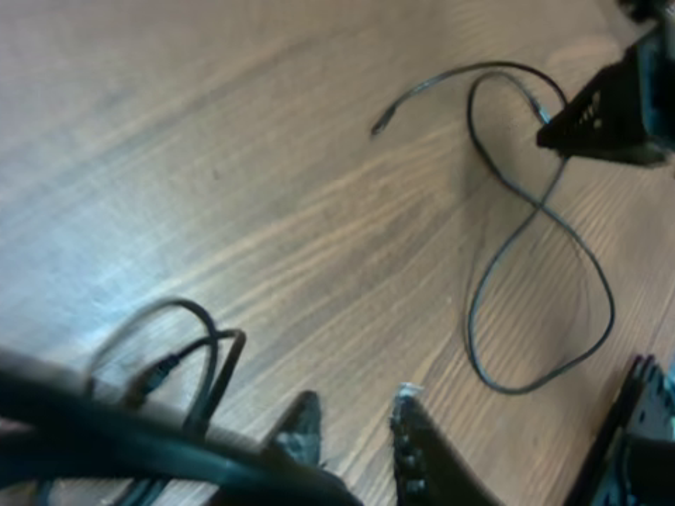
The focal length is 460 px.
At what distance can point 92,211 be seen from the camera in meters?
0.279

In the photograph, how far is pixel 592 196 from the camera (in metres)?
0.571

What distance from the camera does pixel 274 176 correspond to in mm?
346

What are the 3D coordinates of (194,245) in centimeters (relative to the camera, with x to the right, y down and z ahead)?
(-9.3, -0.5, 30.4)

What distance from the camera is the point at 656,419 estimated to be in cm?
47.7

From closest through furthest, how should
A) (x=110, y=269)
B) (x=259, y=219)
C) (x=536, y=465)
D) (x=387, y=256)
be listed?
(x=110, y=269) < (x=259, y=219) < (x=387, y=256) < (x=536, y=465)

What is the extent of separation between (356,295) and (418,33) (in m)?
0.295

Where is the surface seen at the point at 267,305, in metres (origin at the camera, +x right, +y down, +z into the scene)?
(-0.047, 0.036, 0.319)

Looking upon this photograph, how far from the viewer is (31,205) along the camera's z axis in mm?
264

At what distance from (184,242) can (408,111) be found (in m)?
0.249

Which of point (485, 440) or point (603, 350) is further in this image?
point (603, 350)

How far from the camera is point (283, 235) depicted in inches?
13.30

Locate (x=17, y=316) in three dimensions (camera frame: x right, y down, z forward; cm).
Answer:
(-16.8, 3.4, 24.9)

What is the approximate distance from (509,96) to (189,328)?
0.446 meters

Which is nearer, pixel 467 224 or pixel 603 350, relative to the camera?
pixel 467 224

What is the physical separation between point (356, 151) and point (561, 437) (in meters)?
0.343

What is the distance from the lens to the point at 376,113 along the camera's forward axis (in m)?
0.413

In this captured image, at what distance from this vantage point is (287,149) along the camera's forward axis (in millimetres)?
356

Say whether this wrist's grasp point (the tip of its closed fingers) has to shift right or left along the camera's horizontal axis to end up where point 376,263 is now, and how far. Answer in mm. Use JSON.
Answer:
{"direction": "right", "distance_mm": 28}

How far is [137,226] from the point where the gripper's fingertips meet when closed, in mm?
237

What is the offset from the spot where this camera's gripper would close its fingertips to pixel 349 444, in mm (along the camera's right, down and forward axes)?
(5, 103, 229)

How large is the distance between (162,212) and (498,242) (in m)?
0.319

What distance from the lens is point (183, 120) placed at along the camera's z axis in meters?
0.320

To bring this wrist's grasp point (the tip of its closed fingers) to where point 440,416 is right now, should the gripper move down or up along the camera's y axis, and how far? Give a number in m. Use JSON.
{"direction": "down", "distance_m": 0.100}

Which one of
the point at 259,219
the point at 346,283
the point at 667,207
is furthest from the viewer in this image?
the point at 667,207

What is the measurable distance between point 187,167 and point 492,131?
0.336m

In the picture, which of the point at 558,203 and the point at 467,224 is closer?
the point at 467,224
